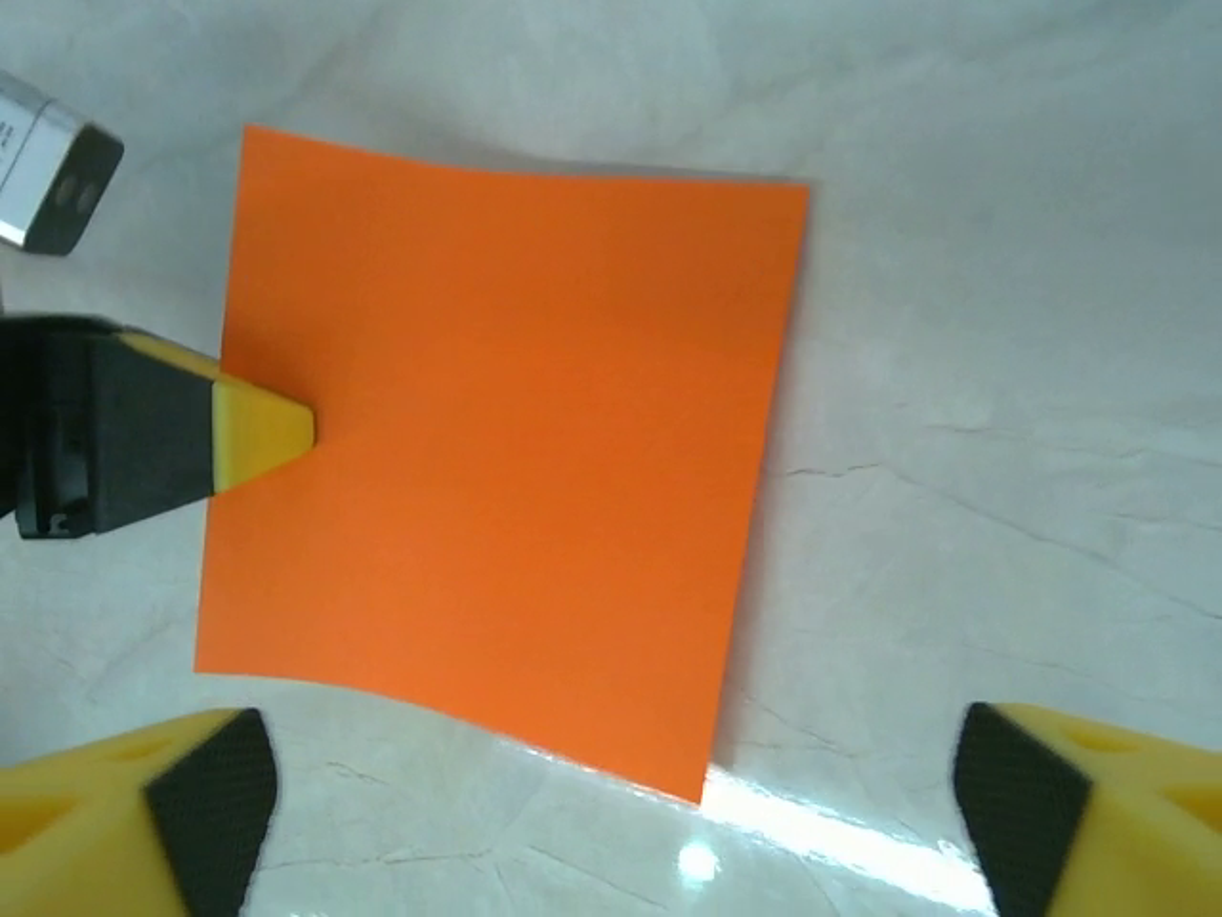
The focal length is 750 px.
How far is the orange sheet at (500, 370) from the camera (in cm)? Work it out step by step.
True span ≈ 19.8 cm
Opposite edges: (457, 714), (525, 174)
Apparent span = sqrt((525 - 457)^2 + (714 - 174)^2) = 544 px
Distance = focal length * true span / apparent span = 750 * 19.8 / 544 = 27.3 cm
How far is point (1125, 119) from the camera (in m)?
0.193
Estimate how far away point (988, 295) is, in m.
0.207
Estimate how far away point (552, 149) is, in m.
0.271
